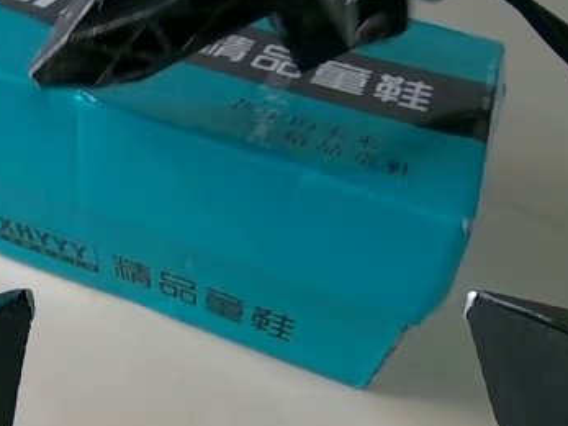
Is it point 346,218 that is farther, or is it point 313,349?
point 313,349

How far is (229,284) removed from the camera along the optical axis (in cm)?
23.1

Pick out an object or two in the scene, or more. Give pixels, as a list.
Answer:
- shoebox (164, 199)

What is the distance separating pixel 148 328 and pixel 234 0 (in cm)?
14.6

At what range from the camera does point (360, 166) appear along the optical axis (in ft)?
0.632

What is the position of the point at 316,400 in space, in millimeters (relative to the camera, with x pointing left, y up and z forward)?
(-13, -75, 253)

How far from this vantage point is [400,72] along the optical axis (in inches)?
9.26

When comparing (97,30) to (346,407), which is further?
(346,407)

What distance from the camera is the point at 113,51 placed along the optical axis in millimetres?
173

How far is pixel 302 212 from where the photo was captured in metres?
0.194

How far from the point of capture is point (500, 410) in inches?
3.80

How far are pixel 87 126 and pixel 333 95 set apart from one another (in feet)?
0.259

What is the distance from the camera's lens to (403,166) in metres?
0.196

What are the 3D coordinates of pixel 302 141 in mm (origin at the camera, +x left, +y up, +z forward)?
(-5, 20, 196)

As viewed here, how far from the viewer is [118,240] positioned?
0.233 m

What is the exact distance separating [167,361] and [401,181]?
123 millimetres

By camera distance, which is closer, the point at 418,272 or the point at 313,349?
the point at 418,272

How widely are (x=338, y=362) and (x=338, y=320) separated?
0.093 ft
